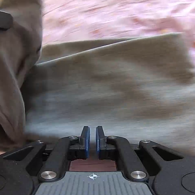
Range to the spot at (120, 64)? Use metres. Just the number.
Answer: 0.193
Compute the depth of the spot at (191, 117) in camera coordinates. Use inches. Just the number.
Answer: 6.0
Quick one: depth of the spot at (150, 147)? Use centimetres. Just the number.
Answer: 8.4
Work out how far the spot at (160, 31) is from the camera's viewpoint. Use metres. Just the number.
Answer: 0.228
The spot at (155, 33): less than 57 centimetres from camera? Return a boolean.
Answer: true
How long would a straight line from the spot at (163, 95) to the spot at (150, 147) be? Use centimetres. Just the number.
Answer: 9.7
